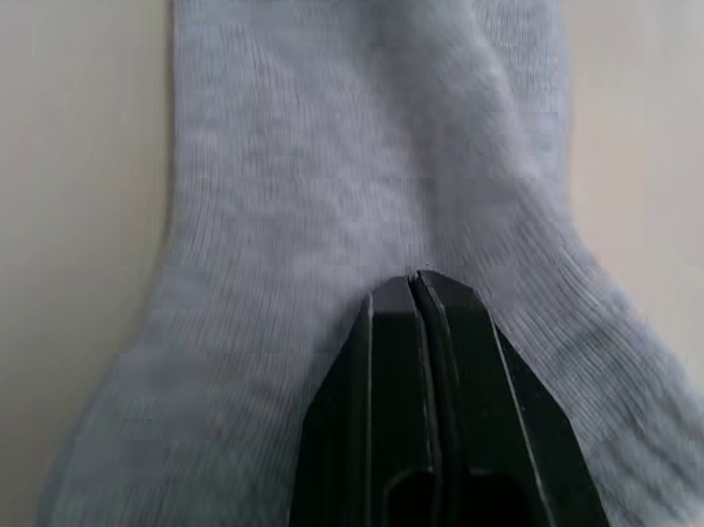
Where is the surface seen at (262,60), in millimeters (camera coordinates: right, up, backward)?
(-18, 41, -107)

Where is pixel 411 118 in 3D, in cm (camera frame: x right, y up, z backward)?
(1.2, 2.9, -10.5)

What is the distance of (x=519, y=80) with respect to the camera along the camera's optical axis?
0.358 feet

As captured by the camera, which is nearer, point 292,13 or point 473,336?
point 473,336

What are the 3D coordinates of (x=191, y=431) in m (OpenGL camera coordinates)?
(-0.022, -0.023, -0.076)

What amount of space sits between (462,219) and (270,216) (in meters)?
0.034

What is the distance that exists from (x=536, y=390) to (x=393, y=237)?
0.042 metres

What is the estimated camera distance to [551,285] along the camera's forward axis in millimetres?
84

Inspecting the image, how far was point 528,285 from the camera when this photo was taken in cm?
8.6

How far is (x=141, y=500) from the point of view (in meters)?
0.072

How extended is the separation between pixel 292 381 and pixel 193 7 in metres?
0.082

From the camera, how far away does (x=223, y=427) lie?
77 millimetres

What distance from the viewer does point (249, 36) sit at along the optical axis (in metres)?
0.109

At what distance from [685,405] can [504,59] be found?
0.246ft

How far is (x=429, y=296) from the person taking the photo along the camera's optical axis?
78 millimetres

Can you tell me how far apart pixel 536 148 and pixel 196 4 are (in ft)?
0.253

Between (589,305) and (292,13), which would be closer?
(589,305)

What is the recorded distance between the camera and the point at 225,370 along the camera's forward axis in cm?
8.1

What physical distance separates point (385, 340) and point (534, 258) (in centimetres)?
3.3

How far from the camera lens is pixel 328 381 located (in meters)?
0.067
